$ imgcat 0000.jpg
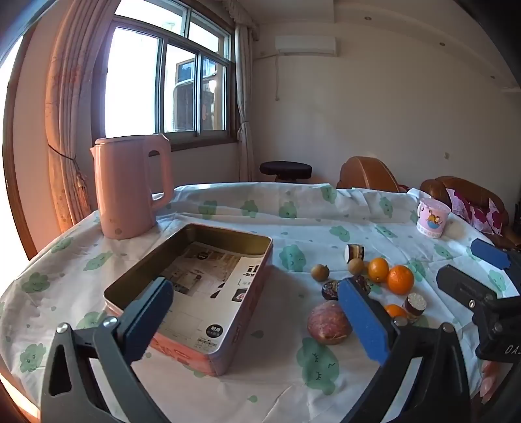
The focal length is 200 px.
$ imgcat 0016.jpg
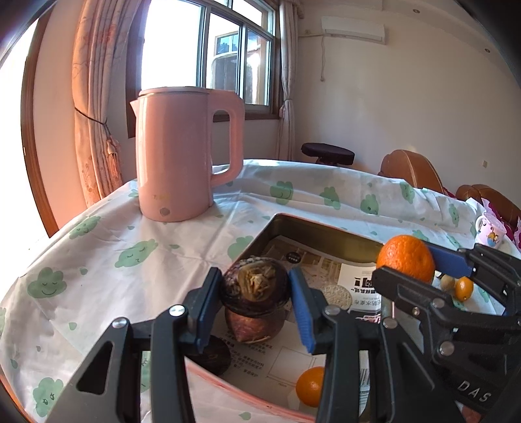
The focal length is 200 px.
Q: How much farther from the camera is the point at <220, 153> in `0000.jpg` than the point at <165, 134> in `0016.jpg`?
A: 1.78 meters
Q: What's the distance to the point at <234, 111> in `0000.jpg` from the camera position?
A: Approx. 2.12 meters
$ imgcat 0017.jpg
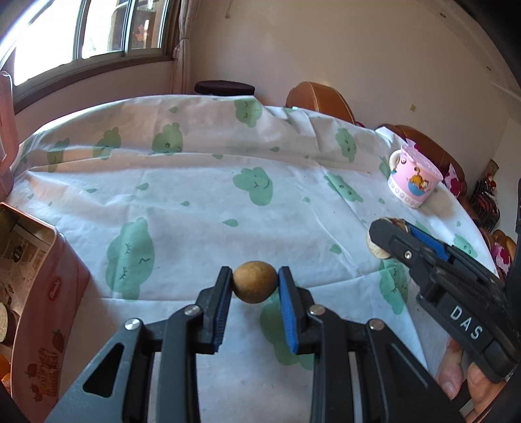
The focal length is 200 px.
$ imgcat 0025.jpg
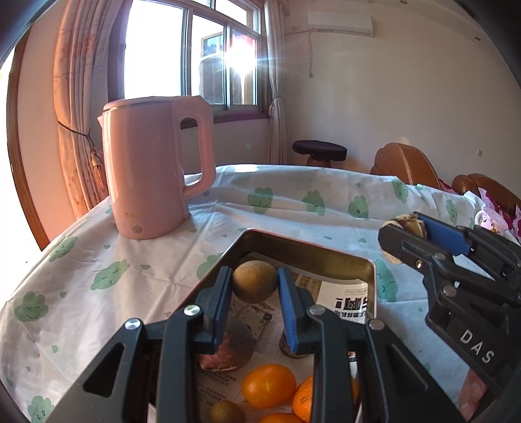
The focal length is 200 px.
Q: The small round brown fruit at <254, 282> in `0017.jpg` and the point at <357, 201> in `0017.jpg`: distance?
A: Approx. 0.20 meters
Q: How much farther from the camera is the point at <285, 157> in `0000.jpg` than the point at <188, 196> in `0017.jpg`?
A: 2.30 meters
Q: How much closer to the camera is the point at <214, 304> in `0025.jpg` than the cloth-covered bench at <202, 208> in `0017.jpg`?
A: 0.10 meters
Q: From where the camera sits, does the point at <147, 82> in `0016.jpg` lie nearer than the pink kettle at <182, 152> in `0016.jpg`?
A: No
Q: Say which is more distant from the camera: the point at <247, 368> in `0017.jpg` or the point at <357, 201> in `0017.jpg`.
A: The point at <357, 201> in `0017.jpg`
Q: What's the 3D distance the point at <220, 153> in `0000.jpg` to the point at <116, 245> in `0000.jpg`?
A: Approx. 1.87 meters
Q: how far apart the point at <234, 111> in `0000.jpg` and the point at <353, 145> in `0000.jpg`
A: Approx. 1.52 meters
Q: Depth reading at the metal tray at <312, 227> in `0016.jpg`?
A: Approx. 0.24 meters
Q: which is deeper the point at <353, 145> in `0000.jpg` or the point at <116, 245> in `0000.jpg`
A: The point at <353, 145> in `0000.jpg`
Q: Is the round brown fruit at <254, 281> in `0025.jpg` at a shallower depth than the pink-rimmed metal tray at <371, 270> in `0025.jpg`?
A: Yes
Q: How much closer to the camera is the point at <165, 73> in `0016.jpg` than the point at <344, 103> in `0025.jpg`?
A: 1.01 meters
